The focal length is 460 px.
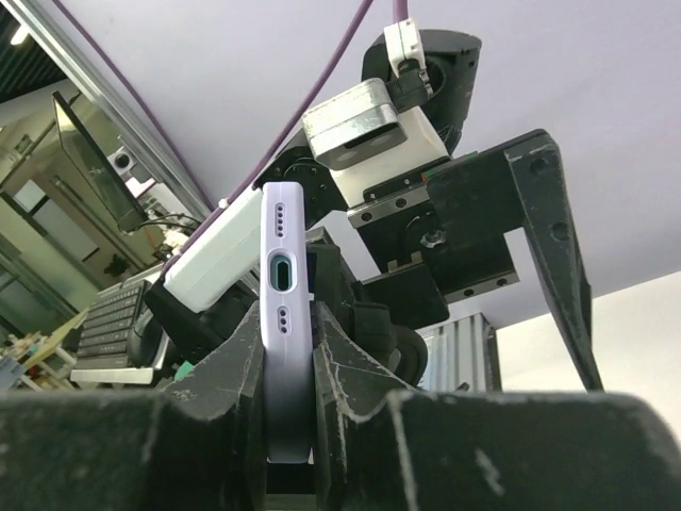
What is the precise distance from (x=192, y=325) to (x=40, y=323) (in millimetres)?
5186

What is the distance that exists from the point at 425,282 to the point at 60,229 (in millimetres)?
5675

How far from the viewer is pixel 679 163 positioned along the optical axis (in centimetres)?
62.7

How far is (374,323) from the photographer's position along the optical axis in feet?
0.839

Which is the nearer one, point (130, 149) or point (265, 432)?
point (265, 432)

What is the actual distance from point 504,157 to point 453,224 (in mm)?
43

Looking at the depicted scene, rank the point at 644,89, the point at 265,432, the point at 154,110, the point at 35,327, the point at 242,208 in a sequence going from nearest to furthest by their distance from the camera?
the point at 265,432 → the point at 242,208 → the point at 644,89 → the point at 154,110 → the point at 35,327

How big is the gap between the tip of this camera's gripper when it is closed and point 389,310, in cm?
14.8

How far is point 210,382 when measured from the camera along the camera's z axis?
0.079m

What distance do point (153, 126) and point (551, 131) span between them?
0.592 m

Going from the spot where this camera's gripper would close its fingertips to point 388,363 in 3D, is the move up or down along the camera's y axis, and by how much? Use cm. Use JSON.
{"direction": "down", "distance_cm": 4.3}

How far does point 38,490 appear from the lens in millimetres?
28

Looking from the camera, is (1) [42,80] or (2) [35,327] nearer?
(1) [42,80]

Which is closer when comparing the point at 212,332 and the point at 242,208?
the point at 242,208

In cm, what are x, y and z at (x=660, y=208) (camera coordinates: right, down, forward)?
(43.0, -6.4, 66.3)

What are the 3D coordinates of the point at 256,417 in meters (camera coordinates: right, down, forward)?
(-0.015, 0.030, 0.083)

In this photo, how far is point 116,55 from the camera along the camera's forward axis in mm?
670

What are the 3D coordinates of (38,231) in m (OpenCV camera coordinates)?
(-3.342, -0.266, 4.777)

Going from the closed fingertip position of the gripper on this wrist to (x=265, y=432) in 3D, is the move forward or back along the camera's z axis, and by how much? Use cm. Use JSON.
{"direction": "back", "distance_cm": 5.2}

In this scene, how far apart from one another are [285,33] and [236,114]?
142mm

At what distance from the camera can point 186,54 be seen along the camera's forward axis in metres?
0.652

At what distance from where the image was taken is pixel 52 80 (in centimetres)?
427.6

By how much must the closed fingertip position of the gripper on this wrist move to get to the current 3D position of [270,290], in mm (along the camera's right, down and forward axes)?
(0, -9, -43)

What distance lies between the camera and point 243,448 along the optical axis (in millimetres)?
63

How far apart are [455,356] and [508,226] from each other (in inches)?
22.17

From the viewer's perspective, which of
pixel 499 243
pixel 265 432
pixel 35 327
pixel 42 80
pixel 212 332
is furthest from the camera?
pixel 35 327

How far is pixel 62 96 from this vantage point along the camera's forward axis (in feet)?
1.907
